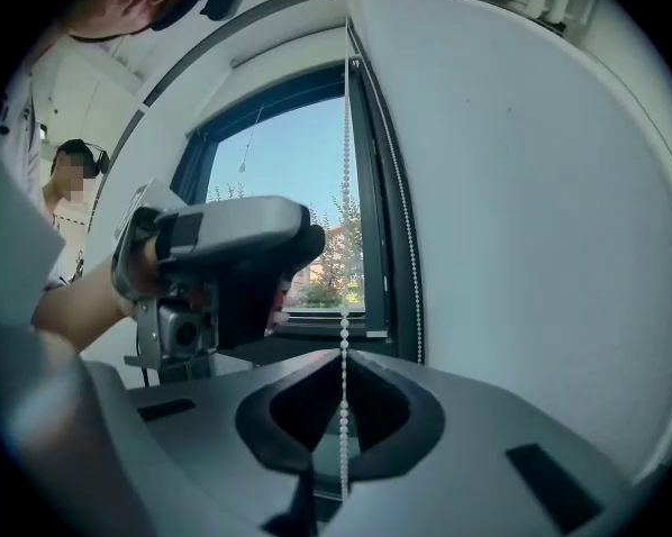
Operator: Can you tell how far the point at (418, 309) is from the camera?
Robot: Maybe 0.215 m.
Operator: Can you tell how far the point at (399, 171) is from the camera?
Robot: Maybe 0.238 m.
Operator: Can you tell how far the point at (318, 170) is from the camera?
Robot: Maybe 0.435 m.
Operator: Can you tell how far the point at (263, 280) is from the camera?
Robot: Maybe 0.108 m.
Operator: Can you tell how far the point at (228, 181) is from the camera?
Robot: Maybe 0.531 m.
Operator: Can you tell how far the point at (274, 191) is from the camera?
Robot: Maybe 0.467 m.
